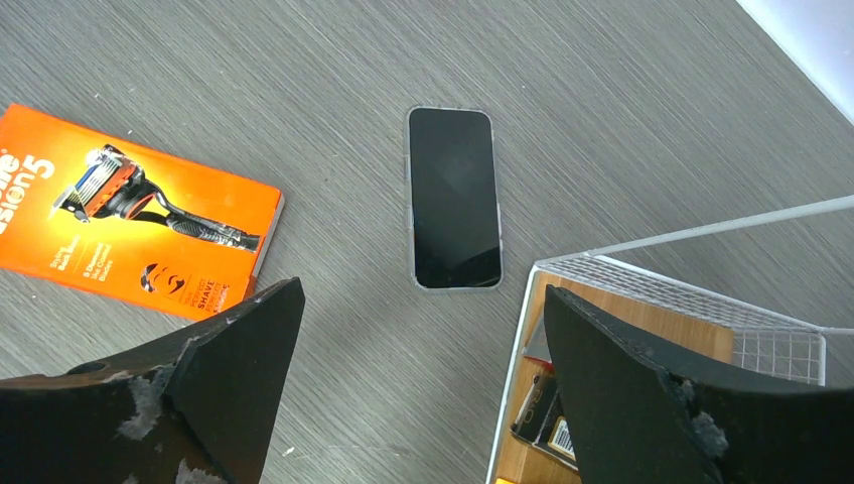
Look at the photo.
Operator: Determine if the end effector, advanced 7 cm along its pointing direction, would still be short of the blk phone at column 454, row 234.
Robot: Yes.
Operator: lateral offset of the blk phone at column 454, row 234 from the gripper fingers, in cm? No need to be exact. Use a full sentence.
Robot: The off-center distance of the blk phone at column 454, row 234 from the gripper centerline is 2 cm right.
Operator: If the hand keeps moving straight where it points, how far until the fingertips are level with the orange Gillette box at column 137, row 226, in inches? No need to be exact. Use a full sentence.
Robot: Along the tool axis, the orange Gillette box at column 137, row 226 sits beyond the tool tip by 4 in.
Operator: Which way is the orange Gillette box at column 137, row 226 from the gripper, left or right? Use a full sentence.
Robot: The side of the gripper that the orange Gillette box at column 137, row 226 is on is the left.
